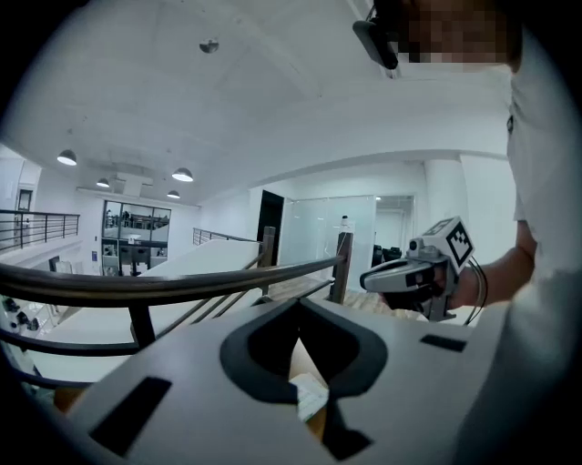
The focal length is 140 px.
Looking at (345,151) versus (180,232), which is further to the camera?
(180,232)

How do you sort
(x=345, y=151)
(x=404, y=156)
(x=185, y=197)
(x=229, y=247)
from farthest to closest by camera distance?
(x=185, y=197) → (x=229, y=247) → (x=345, y=151) → (x=404, y=156)

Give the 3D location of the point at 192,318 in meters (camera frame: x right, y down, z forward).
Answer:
(-1.299, 1.141, 1.417)

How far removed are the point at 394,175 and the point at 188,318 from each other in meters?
4.680

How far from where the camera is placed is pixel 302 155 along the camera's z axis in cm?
189.5

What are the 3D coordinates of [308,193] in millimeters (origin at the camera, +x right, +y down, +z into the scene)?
(529, -1205, 4102)

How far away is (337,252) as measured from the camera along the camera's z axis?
59.46 inches

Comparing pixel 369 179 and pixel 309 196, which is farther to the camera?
pixel 309 196

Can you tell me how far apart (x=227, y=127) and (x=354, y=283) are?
4.850 metres

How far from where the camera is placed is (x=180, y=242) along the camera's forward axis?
17.432 feet

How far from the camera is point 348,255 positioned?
146.5cm

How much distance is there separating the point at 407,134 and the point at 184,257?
291.9cm

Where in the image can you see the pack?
(311, 398)

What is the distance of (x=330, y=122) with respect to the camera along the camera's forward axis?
1.626 metres

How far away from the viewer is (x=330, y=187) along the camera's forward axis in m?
3.667

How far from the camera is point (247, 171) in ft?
9.177

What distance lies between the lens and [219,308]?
173.8 cm

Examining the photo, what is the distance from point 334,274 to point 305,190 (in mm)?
3350
